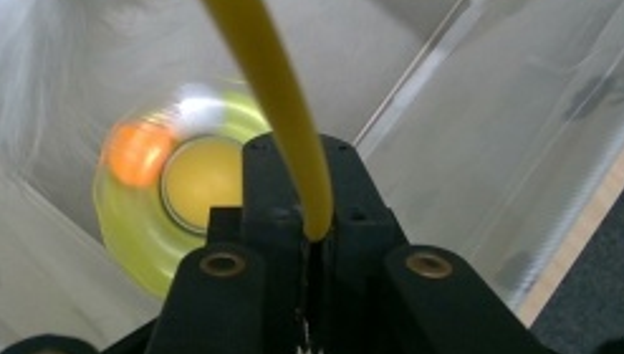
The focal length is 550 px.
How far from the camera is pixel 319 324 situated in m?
0.09

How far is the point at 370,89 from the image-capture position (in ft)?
1.11

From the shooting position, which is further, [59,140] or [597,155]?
[59,140]

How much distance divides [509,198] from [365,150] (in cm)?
16.2

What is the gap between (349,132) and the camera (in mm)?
335

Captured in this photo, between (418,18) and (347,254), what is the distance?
0.951 feet

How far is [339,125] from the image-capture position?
0.33 meters

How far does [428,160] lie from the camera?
0.25 m

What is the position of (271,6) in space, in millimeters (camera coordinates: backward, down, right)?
(-324, -103, -25)

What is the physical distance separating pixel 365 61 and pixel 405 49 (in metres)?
0.03

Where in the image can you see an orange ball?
(140, 152)

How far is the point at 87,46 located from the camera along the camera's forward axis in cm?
29.7

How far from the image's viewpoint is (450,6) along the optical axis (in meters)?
0.35

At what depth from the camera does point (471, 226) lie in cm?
18.3

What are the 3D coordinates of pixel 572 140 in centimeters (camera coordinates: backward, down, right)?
(-16.8, -1.1, 7.4)

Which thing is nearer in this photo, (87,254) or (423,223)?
(423,223)

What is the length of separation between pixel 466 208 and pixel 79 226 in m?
0.21
